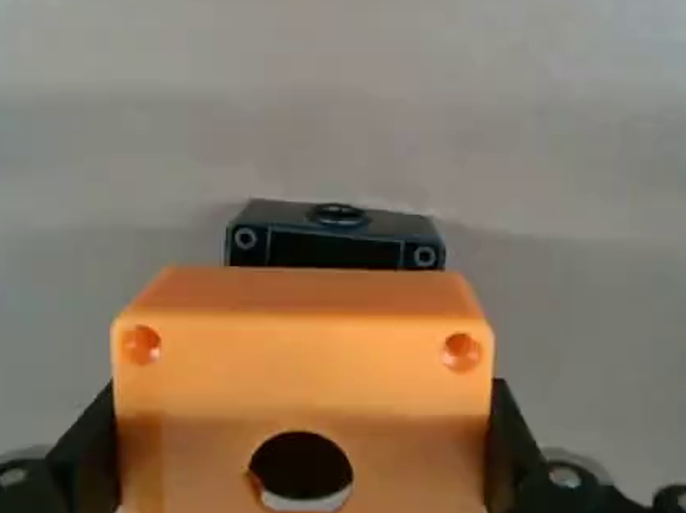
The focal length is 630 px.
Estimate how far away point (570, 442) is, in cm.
24.7
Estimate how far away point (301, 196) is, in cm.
22.9
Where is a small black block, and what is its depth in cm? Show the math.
Location: (334, 236)
Opposite edges: (226, 233), (441, 238)
Apparent span = √((441 - 226)² + (238 - 233)²) = 215 px
Actual span ≈ 6.9 cm
Distance = focal length × actual span / apparent span = 630 × 6.9 / 215 = 20.2 cm
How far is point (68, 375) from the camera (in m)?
0.24
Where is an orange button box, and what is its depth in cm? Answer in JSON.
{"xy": [302, 400], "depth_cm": 12.8}
